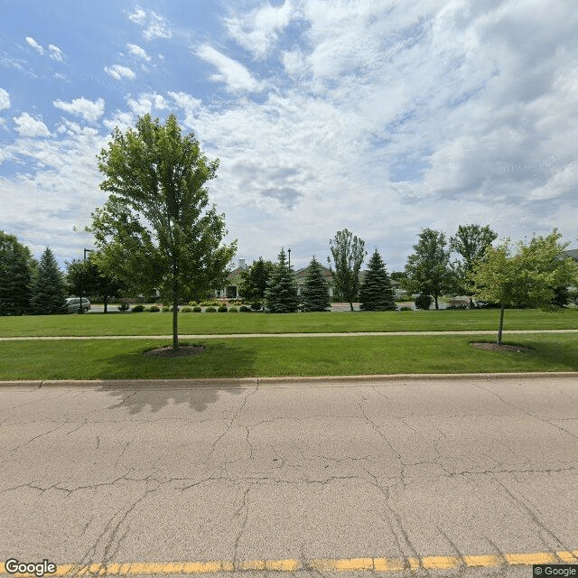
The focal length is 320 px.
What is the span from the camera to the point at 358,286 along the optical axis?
1406 inches

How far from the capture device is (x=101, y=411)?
19.2 ft

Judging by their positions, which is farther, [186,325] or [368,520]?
[186,325]

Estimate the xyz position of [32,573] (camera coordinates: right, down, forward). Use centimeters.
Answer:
(-205, 227, 253)

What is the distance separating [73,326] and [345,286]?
25.3m

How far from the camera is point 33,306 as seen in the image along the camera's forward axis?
32500 mm

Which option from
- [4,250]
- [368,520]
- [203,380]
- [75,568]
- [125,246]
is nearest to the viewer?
[75,568]

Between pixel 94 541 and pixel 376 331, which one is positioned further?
pixel 376 331

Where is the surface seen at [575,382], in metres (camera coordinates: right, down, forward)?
(6.72, 2.19, 7.42)

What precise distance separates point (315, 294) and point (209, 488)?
29784 millimetres

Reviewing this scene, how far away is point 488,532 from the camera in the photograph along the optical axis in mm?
2854

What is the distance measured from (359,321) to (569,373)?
1136 cm

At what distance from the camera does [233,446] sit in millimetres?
4453

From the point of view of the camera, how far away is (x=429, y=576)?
2445 millimetres

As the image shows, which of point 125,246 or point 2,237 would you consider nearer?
point 125,246

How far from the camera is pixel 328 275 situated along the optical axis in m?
50.9

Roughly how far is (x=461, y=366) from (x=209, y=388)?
6440 millimetres

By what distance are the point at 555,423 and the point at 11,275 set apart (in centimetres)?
4427

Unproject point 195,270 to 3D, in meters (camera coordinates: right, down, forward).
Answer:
(-2.90, -0.57, 9.84)

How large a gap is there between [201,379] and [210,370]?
0.58 meters

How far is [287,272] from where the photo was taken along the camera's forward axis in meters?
31.5

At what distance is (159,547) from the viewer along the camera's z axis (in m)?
2.74

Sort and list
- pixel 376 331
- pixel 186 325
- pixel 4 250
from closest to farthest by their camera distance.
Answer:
pixel 376 331 < pixel 186 325 < pixel 4 250
